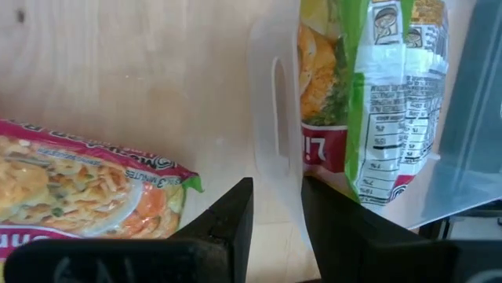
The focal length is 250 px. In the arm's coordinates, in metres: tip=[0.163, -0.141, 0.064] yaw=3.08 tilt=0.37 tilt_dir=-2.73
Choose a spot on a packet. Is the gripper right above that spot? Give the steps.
Packet: at (88, 189)
Where the gripper would land: (230, 149)
Error right in the picture ≈ -0.082 m
Error up in the picture ≈ -0.008 m
Picture right, in the arm's axes = (cos(yaw), sin(yaw)) = (cos(3.08), sin(3.08)) = (-0.998, 0.062)
Picture up, in the arm's axes = (-sin(yaw), cos(yaw)) = (-0.062, -0.998)
Move = error right × picture right + error up × picture up = -0.082 × (-0.998, 0.062) + (-0.008) × (-0.062, -0.998) = (0.082, 0.003) m
Goal = tip + move = (0.163, -0.141) + (0.082, 0.003) = (0.245, -0.138) m
Length of the move = √(0.082² + 0.003²) = 0.082 m
Lined up (within 0.02 m)? 0.082 ≥ 0.02, so no
